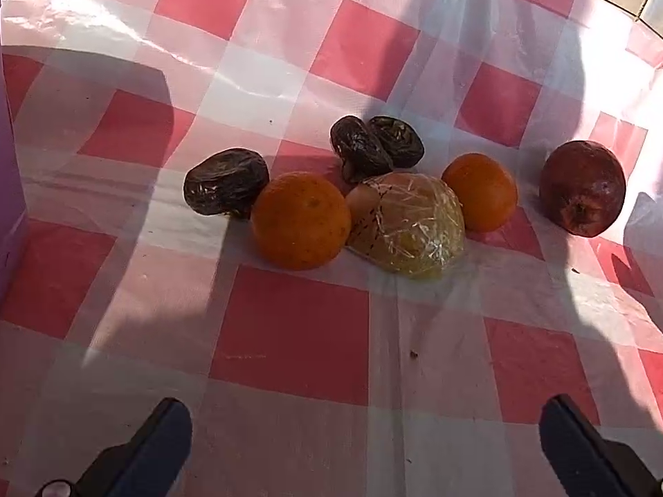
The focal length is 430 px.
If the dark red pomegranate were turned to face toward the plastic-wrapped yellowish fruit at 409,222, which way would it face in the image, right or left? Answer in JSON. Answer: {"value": "left"}
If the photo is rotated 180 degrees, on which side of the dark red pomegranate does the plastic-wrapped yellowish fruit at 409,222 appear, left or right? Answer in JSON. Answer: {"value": "right"}
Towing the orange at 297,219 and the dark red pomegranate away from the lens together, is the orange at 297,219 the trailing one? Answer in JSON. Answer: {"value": "yes"}
